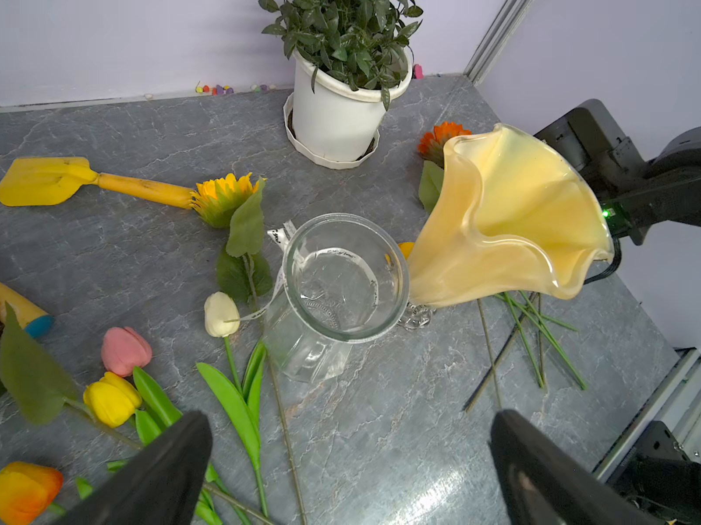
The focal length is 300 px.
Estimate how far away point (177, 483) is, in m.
0.080
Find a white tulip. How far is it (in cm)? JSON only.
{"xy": [220, 309], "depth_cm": 31.3}
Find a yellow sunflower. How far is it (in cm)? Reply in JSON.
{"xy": [220, 195], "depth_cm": 33.8}
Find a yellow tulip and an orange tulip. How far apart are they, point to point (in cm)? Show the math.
Yellow tulip: at (112, 398), depth ~ 26.0 cm
Orange tulip: at (24, 487), depth ~ 22.8 cm
Gap across the image ~ 6.6 cm
Depth gap = 26.0 - 22.8 = 3.2 cm
Distance = sqrt(gap across the image**2 + depth gap**2) = sqrt(6.6**2 + 3.2**2) = 7.3 cm
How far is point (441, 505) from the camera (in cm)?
32.5
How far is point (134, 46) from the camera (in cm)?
40.8
